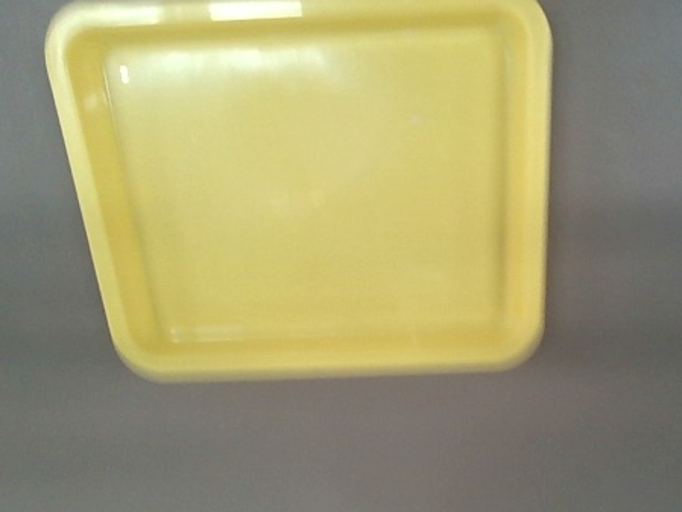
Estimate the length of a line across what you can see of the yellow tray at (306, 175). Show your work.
True span: about 33.7 cm
Opposite edges: (76, 191), (549, 172)
Span in the image = sqrt((549 - 76)^2 + (191 - 172)^2) = 473 px
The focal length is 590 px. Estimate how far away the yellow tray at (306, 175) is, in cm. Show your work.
Distance from the camera = focal length * true span / span in the image = 590 * 33.7 / 473 = 42.0 cm
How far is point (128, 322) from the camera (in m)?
0.46
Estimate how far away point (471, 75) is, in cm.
41.1
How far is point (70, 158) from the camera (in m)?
0.41
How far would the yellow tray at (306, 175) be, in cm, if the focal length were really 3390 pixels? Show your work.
Distance from the camera = focal length * true span / span in the image = 3390 * 33.7 / 473 = 241.5 cm
